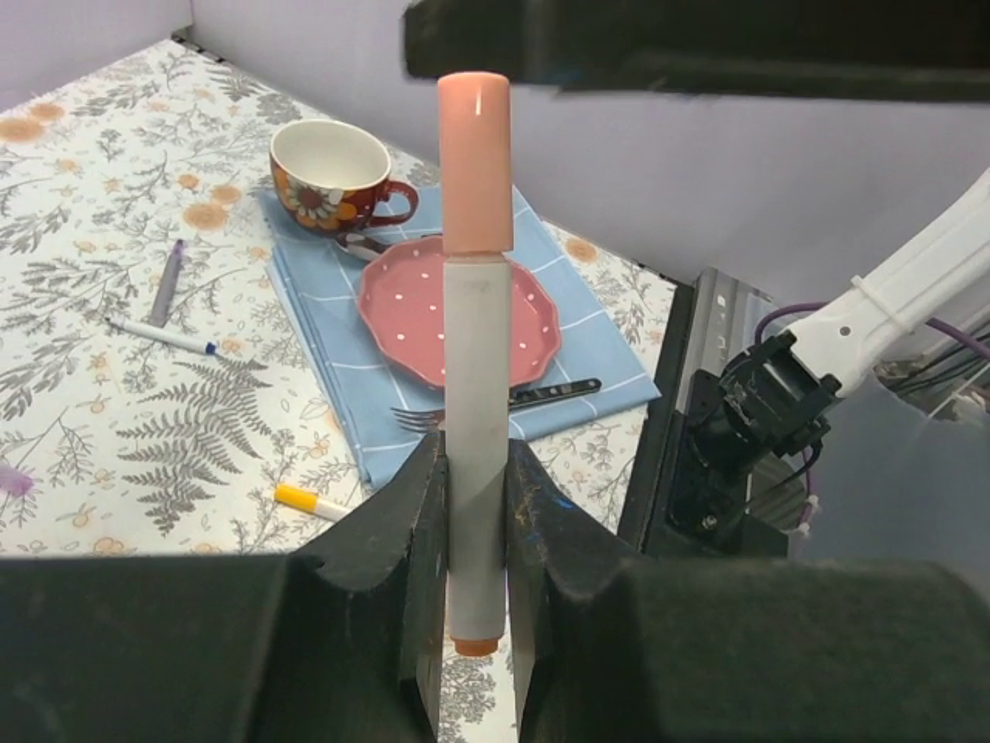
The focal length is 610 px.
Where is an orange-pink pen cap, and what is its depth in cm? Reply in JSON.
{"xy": [472, 163], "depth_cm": 10.5}
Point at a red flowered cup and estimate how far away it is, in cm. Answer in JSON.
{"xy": [331, 174], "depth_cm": 61.1}
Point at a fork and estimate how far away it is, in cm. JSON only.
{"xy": [556, 393], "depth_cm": 55.9}
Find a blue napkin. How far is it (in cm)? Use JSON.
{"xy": [610, 355], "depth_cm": 61.2}
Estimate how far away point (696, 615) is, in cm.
3.2
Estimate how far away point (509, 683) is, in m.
0.406
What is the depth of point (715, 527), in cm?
52.6
